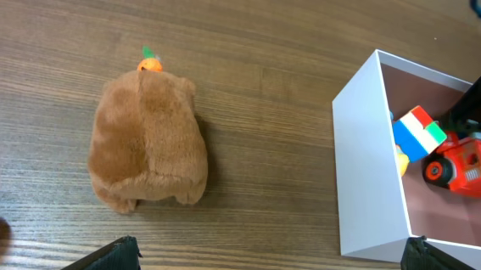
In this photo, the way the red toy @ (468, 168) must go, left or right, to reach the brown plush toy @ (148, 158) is left.
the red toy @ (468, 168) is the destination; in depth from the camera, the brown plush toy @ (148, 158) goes farther
